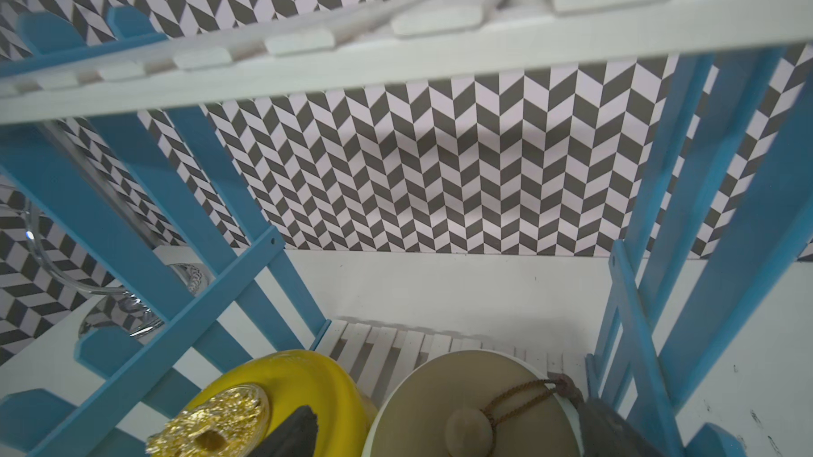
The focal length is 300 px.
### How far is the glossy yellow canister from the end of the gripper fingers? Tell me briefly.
Around 13.5cm to the glossy yellow canister.

